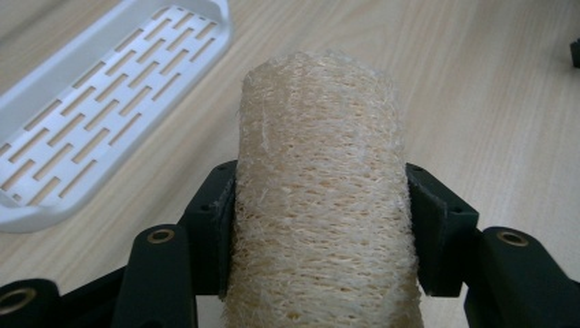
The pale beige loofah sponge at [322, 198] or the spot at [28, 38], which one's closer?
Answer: The pale beige loofah sponge at [322, 198]
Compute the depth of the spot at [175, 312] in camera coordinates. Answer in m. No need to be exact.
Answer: Approximately 0.05 m
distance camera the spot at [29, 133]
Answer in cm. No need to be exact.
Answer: Approximately 15 cm
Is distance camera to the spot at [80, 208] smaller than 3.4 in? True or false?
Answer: False
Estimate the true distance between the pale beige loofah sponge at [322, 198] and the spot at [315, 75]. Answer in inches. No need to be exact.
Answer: Approximately 1 in
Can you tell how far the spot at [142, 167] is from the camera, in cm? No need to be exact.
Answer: Approximately 14 cm
